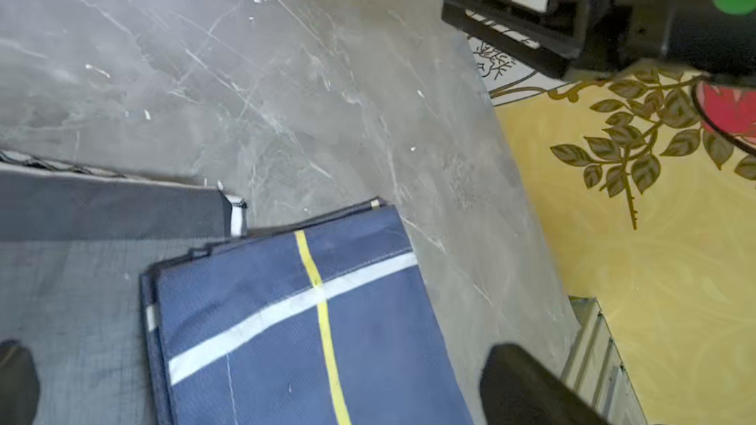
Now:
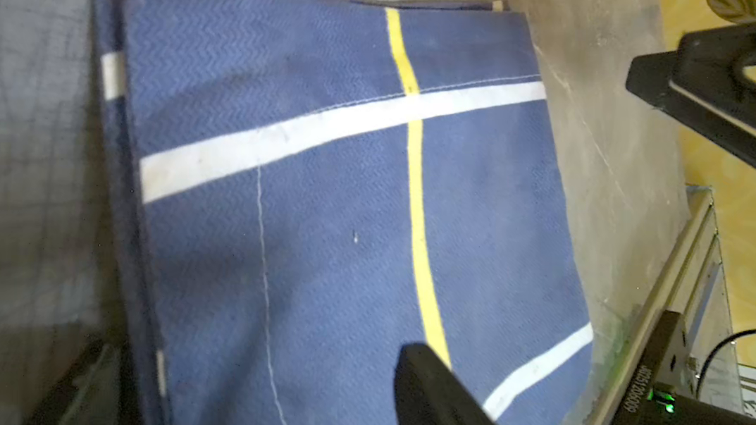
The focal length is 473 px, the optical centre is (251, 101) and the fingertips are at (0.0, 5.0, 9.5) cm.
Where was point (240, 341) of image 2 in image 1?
out of view
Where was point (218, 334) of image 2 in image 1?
out of view
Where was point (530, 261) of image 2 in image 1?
[422, 387]
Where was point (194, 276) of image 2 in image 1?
[198, 424]
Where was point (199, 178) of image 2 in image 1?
[196, 367]
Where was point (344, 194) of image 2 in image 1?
[279, 361]
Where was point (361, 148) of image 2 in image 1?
[287, 328]
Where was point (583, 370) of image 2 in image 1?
out of view
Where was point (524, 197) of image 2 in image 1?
[411, 339]
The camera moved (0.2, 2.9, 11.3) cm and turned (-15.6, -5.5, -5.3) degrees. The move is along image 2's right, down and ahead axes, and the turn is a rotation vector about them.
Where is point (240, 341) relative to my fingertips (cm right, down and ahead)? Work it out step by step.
Same point in image 1: out of view, so can't triangulate
Estimated depth: about 10.7 cm
Right of the camera: about -0.3 cm
Down from the camera: about 5.1 cm
Offset = (right, down, depth) - fingertips = (-0.3, 5.1, 10.7) - (0.0, 5.0, 9.5) = (-0.3, 0.1, 1.2) cm
Between the fingers? maybe
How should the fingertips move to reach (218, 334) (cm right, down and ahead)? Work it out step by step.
Same point in image 1: out of view, so can't triangulate
Estimated depth: about 10.2 cm
Right of the camera: about -0.7 cm
Down from the camera: about 4.7 cm
Offset = (right, down, depth) - fingertips = (-0.7, 4.7, 10.2) - (0.0, 5.0, 9.5) = (-0.7, -0.3, 0.7) cm
Between the fingers? maybe
